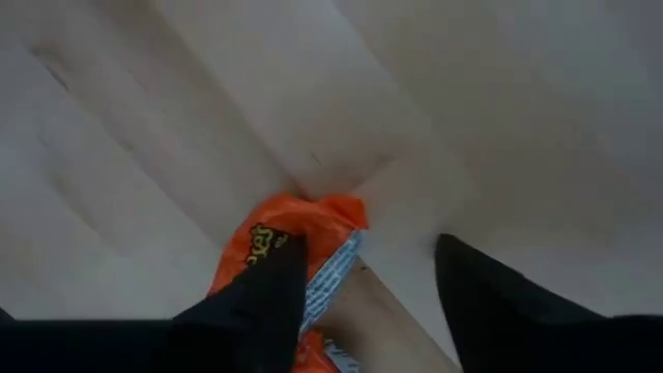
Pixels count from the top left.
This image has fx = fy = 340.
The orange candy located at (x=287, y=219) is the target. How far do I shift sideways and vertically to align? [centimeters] Move the gripper 2.5 centimeters to the left and 1.2 centimeters up.
